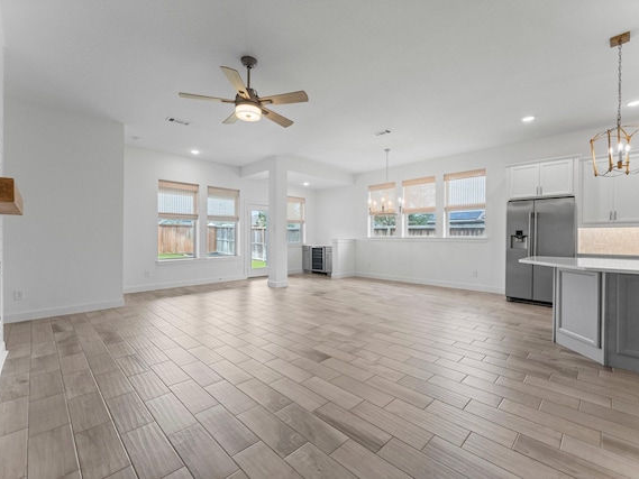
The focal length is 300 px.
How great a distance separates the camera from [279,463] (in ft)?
4.82

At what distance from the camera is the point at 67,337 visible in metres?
3.40

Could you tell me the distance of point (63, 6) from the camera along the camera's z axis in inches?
94.2

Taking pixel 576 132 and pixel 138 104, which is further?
pixel 576 132

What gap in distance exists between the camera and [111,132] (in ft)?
15.5

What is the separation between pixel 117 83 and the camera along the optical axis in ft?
11.7

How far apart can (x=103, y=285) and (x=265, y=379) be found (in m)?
3.72

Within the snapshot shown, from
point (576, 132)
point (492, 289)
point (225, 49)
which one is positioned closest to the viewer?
point (225, 49)

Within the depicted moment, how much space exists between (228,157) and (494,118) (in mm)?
5270

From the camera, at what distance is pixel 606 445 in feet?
5.14

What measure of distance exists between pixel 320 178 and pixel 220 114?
360 centimetres

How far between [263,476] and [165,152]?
6.55 metres

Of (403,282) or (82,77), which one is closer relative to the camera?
(82,77)

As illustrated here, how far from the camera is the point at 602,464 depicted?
4.69 feet

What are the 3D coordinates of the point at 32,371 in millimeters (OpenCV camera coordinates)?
(-2386, 1104, 2543)

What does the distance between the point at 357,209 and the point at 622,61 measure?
6010 mm

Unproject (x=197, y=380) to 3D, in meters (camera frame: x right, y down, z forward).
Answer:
(-0.95, 1.10, 2.35)

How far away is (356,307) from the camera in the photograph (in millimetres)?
4713

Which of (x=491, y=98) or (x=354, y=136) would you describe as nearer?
(x=491, y=98)

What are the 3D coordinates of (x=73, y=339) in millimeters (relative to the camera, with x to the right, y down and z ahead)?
(-2676, 1093, 3325)

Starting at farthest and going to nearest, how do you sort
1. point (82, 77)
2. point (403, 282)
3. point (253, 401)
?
point (403, 282) > point (82, 77) > point (253, 401)

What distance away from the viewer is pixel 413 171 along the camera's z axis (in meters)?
7.23

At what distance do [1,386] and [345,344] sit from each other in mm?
2763
